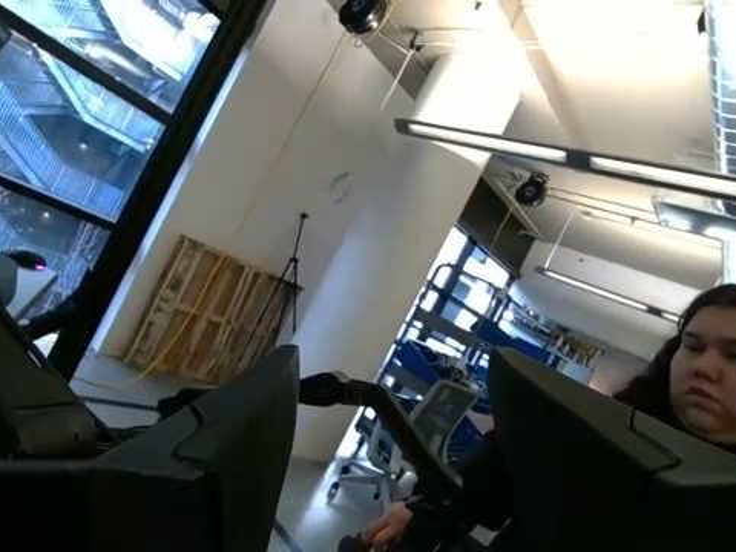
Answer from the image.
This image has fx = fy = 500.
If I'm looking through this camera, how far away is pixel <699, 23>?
Approx. 2.10 metres
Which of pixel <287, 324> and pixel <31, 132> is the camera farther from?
Pixel <287, 324>
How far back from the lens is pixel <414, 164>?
Approx. 3.89 metres
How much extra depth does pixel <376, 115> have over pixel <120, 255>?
Approx. 3.02 metres
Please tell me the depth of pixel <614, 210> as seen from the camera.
Approx. 4.43 metres
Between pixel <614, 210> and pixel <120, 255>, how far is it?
Approx. 4.53 metres
